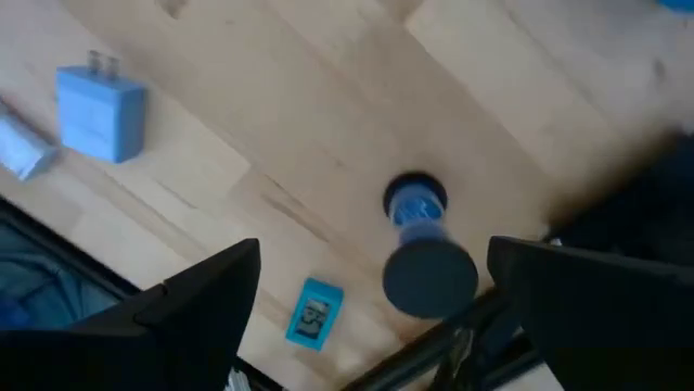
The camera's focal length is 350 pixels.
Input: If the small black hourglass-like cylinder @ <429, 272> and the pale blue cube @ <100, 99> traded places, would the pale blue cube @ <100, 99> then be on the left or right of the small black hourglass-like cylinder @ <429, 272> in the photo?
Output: right
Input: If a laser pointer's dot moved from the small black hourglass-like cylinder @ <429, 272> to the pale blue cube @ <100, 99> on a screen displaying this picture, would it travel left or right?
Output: left
